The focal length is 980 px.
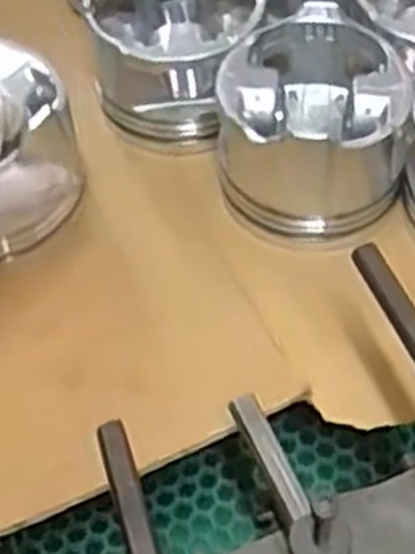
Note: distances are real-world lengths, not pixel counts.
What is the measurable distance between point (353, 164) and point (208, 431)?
0.472 ft

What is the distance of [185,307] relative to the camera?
503mm

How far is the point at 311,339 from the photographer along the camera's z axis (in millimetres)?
495

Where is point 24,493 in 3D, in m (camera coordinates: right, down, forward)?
(-0.077, 0.091, 0.449)

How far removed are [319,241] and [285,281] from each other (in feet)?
0.097

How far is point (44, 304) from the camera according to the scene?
20.49 inches

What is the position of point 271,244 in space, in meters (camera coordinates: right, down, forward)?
(0.034, -0.017, 0.521)

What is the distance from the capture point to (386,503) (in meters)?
0.422

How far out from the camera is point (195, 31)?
52.8cm

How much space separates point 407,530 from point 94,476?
0.136 meters

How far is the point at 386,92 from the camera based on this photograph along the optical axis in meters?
0.490

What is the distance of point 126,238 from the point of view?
53.6cm

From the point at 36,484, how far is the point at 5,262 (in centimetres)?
12.5

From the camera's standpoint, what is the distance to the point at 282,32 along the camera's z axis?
529mm

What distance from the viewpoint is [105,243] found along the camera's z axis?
53.8 cm

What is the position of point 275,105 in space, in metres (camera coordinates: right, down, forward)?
(0.037, -0.093, 0.523)

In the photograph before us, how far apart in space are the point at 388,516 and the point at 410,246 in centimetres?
16.2
